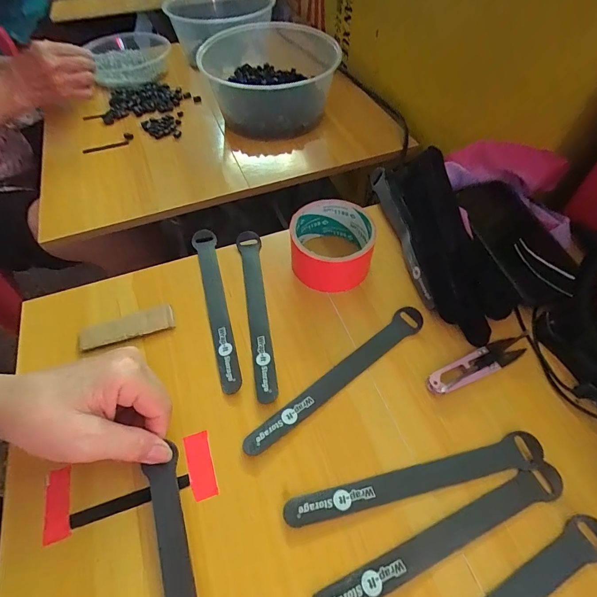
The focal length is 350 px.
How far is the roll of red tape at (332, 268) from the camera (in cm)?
37.1
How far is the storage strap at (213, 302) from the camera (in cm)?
35.6
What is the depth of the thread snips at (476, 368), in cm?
31.1
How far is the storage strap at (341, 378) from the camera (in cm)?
31.0
